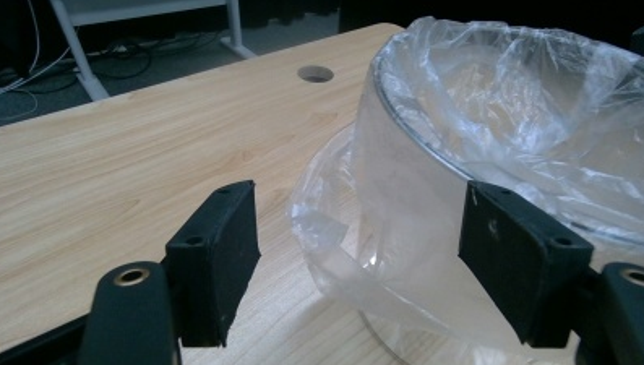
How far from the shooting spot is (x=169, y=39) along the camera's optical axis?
202.9cm

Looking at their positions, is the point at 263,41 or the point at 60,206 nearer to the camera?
the point at 60,206

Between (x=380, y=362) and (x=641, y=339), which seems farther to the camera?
(x=380, y=362)

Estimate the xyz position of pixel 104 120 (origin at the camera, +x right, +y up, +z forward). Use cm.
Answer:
(-23.0, 6.5, 37.4)

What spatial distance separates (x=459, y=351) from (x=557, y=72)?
0.18 m

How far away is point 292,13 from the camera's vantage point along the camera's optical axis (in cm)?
241.5

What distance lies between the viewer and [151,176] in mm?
320

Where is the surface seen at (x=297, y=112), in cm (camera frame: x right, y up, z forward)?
(-2.8, 8.1, 41.3)

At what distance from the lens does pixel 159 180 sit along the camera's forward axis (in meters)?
0.32

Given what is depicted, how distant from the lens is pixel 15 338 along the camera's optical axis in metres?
0.21

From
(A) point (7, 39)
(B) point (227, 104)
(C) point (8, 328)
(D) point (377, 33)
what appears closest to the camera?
(C) point (8, 328)

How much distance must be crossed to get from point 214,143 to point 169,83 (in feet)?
0.46

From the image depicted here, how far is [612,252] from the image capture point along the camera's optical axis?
0.09 meters

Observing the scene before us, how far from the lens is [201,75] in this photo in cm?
45.7

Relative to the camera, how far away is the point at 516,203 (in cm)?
7.9

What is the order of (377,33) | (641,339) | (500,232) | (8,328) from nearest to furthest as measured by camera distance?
(641,339), (500,232), (8,328), (377,33)

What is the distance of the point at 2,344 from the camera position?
8.24 inches

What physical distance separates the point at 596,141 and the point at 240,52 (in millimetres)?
1958

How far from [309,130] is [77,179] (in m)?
0.22

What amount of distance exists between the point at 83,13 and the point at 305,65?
1503 millimetres

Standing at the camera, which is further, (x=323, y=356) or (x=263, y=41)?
(x=263, y=41)

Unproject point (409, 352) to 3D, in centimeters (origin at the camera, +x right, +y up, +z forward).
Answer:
(5.6, -11.0, 22.4)

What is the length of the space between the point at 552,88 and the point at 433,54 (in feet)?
0.25
